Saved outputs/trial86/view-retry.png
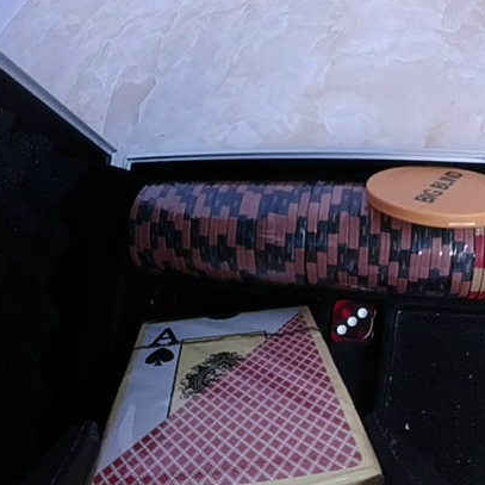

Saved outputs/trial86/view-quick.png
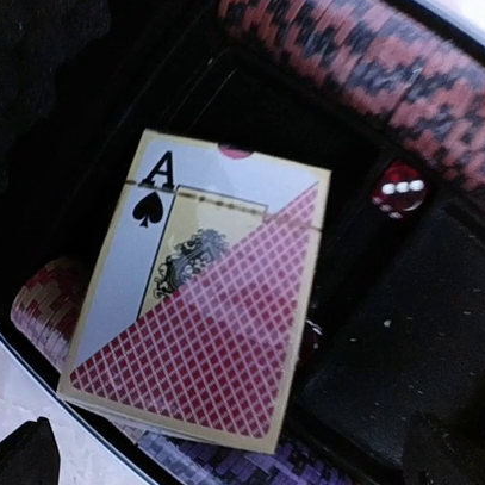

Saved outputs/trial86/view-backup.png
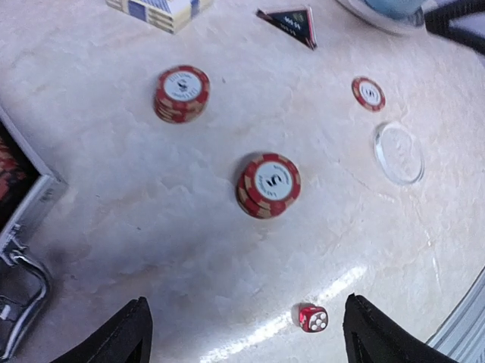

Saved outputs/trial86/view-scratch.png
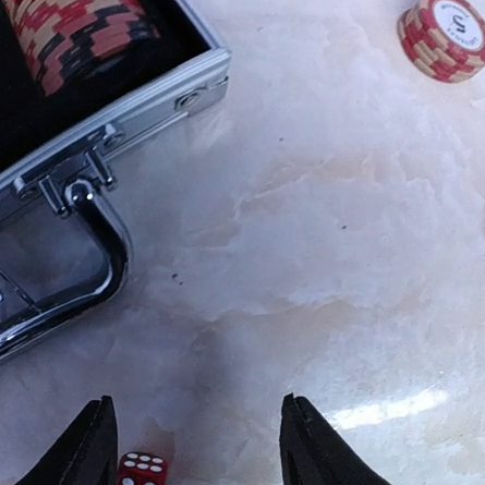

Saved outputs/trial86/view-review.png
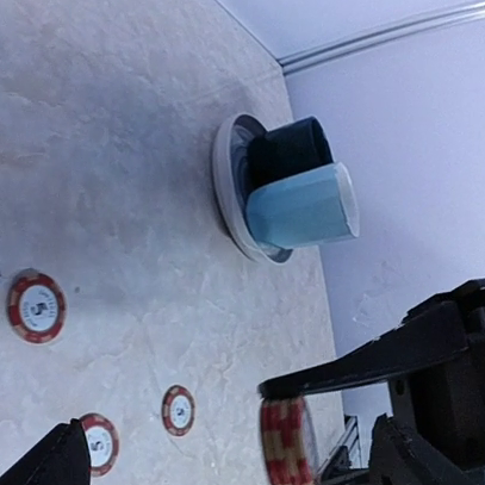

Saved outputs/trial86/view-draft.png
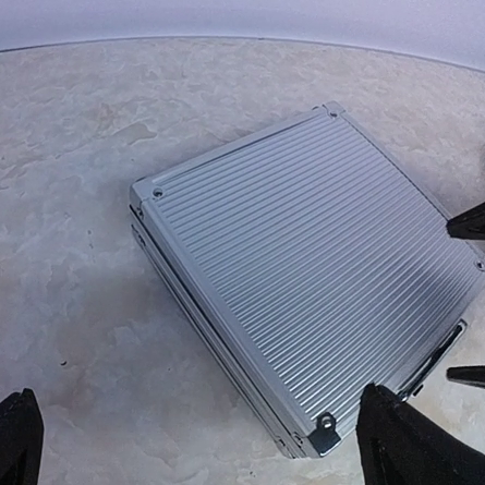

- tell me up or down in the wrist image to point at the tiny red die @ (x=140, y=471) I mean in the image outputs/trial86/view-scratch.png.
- Down
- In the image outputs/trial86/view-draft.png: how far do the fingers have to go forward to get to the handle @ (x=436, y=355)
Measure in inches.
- 3.3 inches
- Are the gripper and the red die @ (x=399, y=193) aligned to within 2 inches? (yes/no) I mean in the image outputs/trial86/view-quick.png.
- No
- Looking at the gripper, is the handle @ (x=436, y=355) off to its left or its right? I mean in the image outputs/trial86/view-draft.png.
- Right
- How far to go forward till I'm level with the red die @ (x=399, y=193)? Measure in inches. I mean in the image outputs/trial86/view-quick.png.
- 2.5 inches
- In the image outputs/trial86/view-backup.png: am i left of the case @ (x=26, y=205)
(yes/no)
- No
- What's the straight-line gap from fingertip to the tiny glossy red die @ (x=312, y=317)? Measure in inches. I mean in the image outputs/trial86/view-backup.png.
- 3.4 inches
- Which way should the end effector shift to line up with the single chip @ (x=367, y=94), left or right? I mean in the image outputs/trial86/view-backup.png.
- Right
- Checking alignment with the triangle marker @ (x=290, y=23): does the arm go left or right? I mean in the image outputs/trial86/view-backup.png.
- Right
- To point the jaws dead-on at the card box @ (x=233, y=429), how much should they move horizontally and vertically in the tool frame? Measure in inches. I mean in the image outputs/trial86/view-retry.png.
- Right: 0.0 inches, up: 0.5 inches
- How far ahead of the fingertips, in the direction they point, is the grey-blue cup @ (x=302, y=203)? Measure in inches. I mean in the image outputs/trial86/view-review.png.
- 12.8 inches
